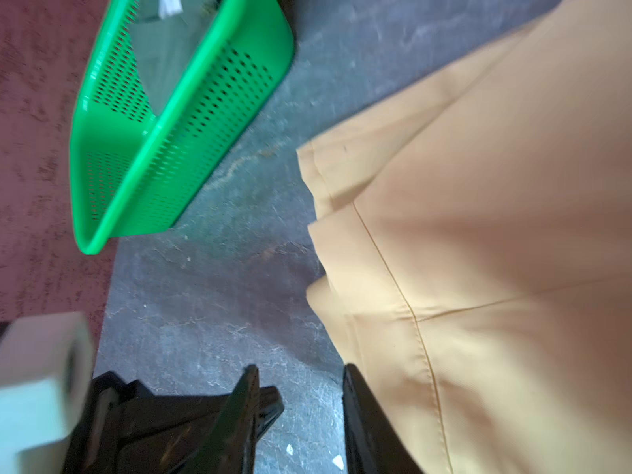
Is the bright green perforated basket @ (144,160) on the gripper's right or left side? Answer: left
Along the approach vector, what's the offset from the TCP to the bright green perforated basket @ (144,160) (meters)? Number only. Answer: 0.178
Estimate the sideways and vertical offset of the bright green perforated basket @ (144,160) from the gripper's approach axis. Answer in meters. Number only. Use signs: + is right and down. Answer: [-0.139, -0.034]
